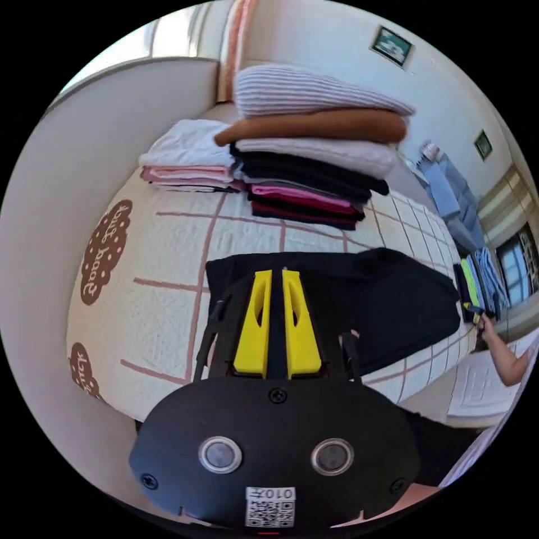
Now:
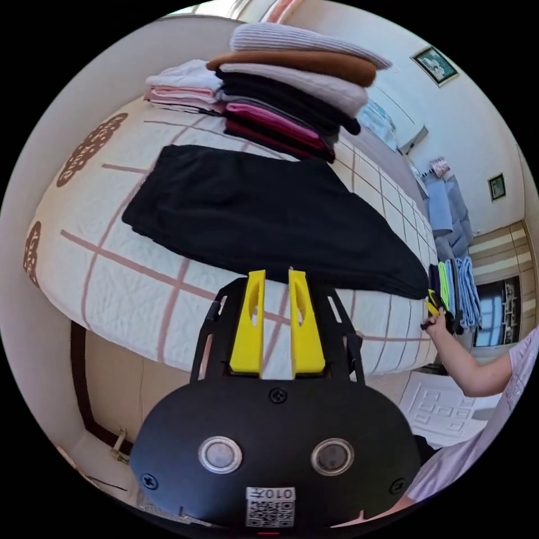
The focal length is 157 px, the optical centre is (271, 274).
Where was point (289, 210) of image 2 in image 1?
[347, 296]
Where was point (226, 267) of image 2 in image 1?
hidden
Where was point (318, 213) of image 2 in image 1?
[367, 286]
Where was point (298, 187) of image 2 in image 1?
[347, 267]
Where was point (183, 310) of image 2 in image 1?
hidden
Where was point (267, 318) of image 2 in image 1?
hidden
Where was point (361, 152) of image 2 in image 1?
hidden
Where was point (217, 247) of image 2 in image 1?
hidden
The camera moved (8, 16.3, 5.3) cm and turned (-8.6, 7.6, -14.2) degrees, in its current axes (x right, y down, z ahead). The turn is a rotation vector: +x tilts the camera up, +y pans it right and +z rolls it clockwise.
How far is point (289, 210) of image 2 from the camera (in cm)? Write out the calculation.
In image 1: (347, 296)
Lens distortion: too large to triangulate
Estimated depth ≈ 30.1 cm
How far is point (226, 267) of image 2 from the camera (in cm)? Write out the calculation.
In image 1: hidden, so can't triangulate
Estimated depth ≈ 24.5 cm
